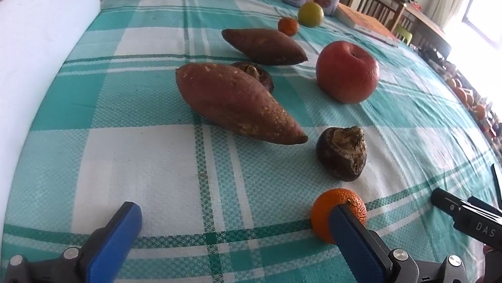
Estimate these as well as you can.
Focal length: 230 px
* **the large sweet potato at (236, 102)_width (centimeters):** 4
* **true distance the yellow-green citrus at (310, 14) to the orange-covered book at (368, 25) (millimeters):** 272
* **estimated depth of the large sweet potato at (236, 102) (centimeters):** 14
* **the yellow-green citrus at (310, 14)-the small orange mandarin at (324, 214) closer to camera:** small orange mandarin
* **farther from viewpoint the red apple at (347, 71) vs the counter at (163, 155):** red apple
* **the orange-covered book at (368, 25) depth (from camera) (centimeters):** 47
